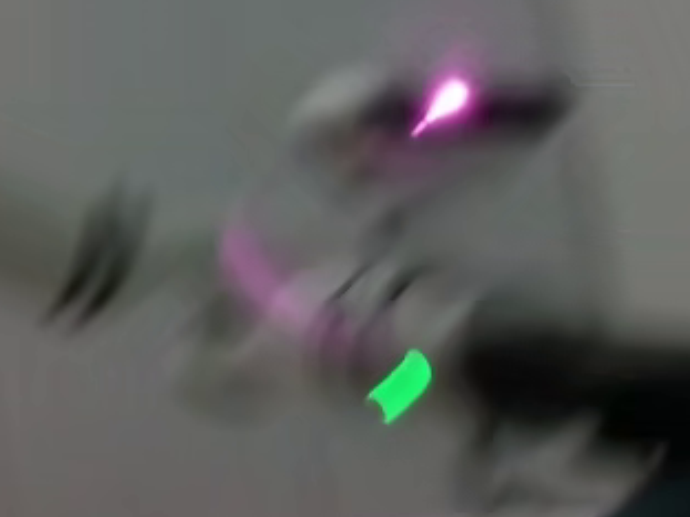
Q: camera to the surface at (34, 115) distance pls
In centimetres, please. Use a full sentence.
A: The surface at (34, 115) appears at a camera distance of 141 centimetres.
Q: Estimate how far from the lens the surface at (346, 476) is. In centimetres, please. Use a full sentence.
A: Measured from the camera, the surface at (346, 476) is 155 centimetres away.
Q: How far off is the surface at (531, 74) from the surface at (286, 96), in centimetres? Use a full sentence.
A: The distance of the surface at (286, 96) from the surface at (531, 74) is about 27 centimetres.
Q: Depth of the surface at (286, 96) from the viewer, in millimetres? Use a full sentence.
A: In this image, the depth of the surface at (286, 96) is roughly 1422 millimetres.
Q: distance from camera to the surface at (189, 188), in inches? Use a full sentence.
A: In this image, the depth of the surface at (189, 188) is roughly 57 inches.
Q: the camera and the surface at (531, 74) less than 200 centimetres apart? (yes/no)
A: yes
